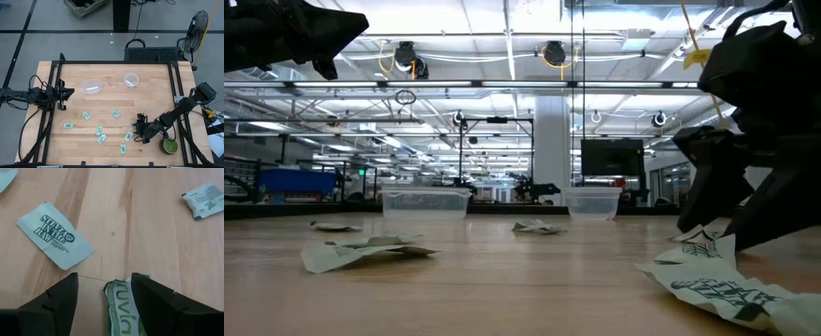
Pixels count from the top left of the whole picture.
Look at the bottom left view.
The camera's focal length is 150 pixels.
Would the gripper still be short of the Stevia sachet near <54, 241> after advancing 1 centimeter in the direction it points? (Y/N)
Y
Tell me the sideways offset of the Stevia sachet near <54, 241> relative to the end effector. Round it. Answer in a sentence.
In the left-right direction, the Stevia sachet near <54, 241> is displaced from the claw by 4 centimeters to the left.
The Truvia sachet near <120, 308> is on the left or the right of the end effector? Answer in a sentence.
Aligning the TCP with the Truvia sachet near <120, 308> requires a shift to the right.
